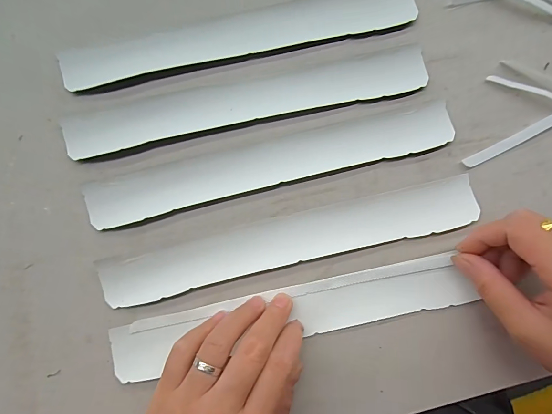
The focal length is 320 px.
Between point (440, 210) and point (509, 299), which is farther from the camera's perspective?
point (440, 210)

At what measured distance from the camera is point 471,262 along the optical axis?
0.203 m

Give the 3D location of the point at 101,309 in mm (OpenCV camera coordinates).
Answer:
(-115, 68, 216)

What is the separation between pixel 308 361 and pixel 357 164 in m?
0.139

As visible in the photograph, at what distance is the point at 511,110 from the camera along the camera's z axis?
0.234m

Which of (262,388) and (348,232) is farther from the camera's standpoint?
(348,232)

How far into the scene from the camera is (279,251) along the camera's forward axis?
221 millimetres

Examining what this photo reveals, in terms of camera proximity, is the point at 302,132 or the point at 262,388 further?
the point at 302,132

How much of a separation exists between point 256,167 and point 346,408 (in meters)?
0.173

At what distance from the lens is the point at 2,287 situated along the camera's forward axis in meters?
0.218

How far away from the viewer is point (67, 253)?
219mm

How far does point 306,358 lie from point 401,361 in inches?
2.53

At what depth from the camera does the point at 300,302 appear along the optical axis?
0.219m

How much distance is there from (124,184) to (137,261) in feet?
0.175

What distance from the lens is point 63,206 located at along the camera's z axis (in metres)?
0.223

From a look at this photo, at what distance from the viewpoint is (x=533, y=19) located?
0.240 metres

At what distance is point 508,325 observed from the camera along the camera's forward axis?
0.606ft

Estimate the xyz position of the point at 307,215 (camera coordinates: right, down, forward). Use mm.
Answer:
(22, 6, 226)

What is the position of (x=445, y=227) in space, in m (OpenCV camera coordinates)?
(0.120, 0.014, 0.221)

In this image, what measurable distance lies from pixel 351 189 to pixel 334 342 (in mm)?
107

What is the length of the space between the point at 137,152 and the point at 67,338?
13.1cm
